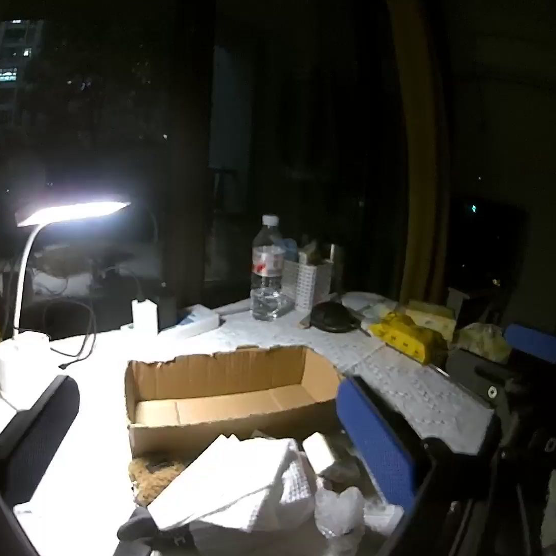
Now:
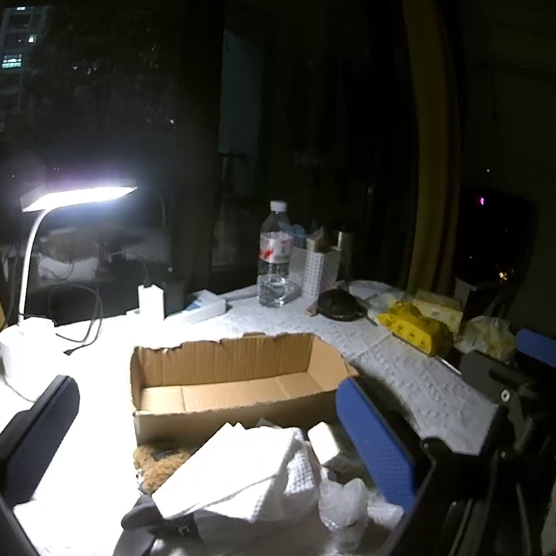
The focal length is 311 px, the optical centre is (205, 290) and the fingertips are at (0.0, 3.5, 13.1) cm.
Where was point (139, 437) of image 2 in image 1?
[134, 449]
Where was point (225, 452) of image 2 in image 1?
[220, 463]
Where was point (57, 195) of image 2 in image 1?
[51, 210]
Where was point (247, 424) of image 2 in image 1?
[241, 436]
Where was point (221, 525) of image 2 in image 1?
[217, 536]
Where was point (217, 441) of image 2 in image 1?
[212, 452]
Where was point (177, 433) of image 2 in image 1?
[171, 446]
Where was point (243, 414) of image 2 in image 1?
[237, 426]
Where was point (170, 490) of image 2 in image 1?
[165, 501]
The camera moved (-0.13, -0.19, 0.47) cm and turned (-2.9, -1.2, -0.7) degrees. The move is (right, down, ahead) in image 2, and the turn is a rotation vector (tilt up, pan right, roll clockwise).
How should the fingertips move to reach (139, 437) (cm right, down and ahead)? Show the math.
In image 1: (134, 449)
Lens distortion: too large to triangulate
Depth ≈ 28.9 cm
Right of the camera ≈ -6.8 cm
Down from the camera ≈ 15.1 cm
Offset = (right, down, depth) - fingertips = (-6.8, 15.1, 28.9) - (0.0, 3.5, 13.1) = (-6.8, 11.6, 15.8) cm
Would closing now pinch that exact spot? no
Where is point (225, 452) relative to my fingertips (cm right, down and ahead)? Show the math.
In image 1: (220, 463)
Lens distortion: too large to triangulate
Depth ≈ 24.8 cm
Right of the camera ≈ 1.8 cm
Down from the camera ≈ 14.3 cm
Offset = (right, down, depth) - fingertips = (1.8, 14.3, 24.8) - (0.0, 3.5, 13.1) = (1.8, 10.8, 11.7) cm
Would closing now pinch that exact spot? no
